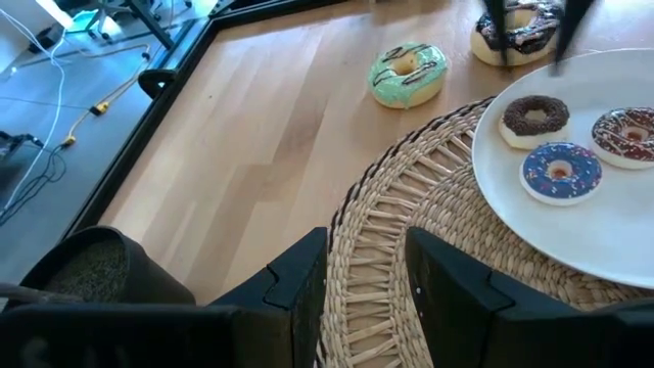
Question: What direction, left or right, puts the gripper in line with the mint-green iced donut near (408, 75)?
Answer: right

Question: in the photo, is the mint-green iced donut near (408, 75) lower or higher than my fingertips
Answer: higher

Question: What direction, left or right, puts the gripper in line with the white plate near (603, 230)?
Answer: right

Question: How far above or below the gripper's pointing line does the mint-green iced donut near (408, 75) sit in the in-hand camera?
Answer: up by 48 millimetres

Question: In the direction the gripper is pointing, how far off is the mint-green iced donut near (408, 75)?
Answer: about 265 millimetres

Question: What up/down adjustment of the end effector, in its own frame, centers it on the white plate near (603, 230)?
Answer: down by 47 millimetres

